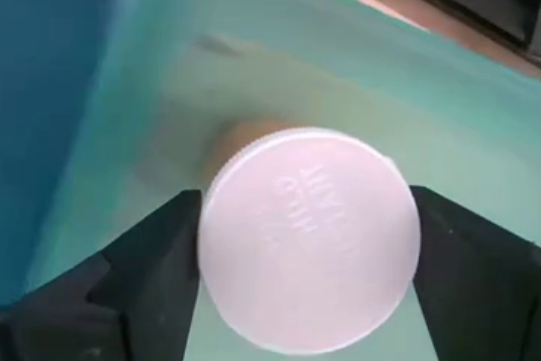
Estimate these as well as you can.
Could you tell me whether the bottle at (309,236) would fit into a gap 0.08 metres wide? Yep
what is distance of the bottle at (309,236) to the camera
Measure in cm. 9.3 centimetres
